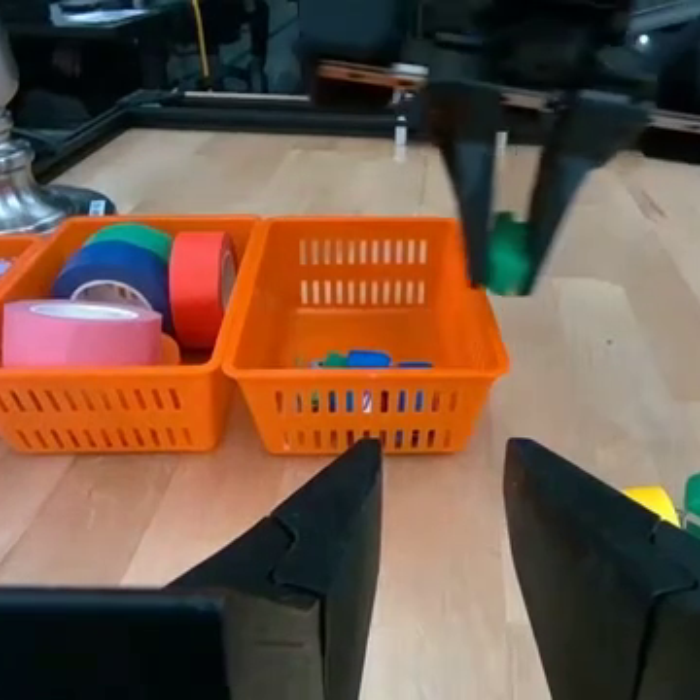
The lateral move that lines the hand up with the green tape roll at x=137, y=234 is 6 in to the left.
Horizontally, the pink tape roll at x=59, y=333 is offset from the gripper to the left.
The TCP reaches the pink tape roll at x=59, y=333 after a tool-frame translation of 6 in to the left, 1 in down and 6 in forward.
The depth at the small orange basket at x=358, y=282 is 15 in.
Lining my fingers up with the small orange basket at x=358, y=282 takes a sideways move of 1 in to the left.
